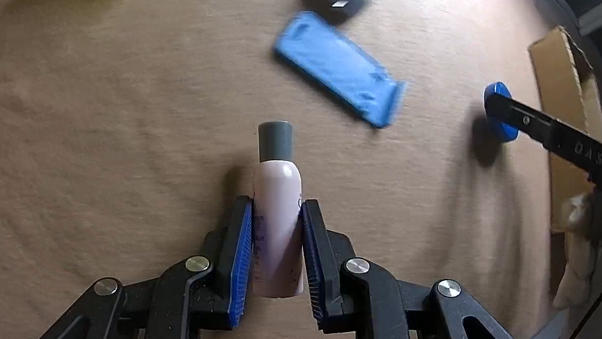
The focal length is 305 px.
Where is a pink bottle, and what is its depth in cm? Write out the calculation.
Position in the image: (278, 229)
Edge pixels: (254, 209), (300, 209)
Apparent size = 300 - 254 = 46 px
Physical size ≈ 1.8 cm
Depth = focal length · physical size / apparent size = 305 · 1.8 / 46 = 11.9 cm
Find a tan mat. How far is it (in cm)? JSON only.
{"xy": [29, 111], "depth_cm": 11.2}
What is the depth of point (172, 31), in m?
0.146
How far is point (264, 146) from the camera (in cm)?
12.2
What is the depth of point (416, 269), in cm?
15.6
